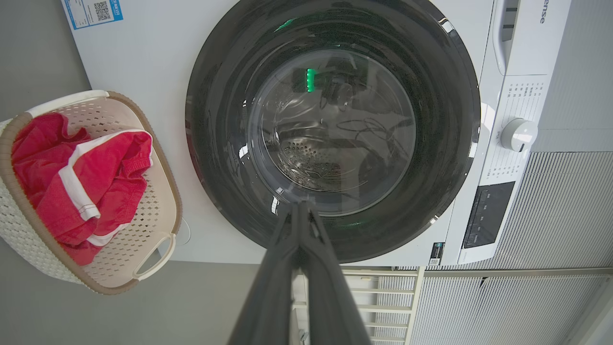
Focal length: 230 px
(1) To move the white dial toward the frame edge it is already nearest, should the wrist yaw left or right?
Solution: left
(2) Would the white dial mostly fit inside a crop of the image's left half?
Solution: no
